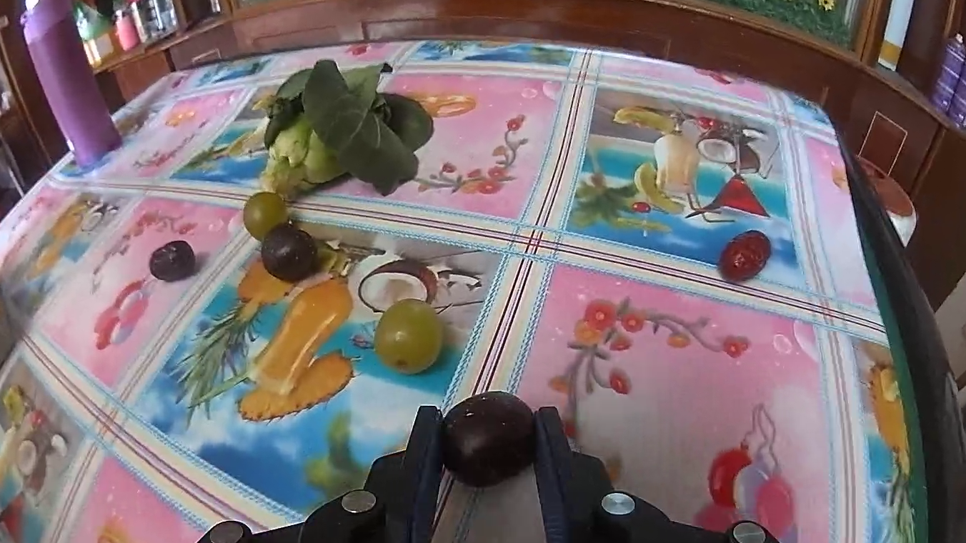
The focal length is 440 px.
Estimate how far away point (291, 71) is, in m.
0.33
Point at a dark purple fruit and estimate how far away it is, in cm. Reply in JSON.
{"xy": [488, 445], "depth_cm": 11.3}
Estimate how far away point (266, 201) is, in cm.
19.4
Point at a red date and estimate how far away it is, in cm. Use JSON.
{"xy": [744, 256], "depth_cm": 16.5}
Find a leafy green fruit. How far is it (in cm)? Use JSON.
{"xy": [336, 133], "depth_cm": 19.7}
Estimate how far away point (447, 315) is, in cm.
16.9
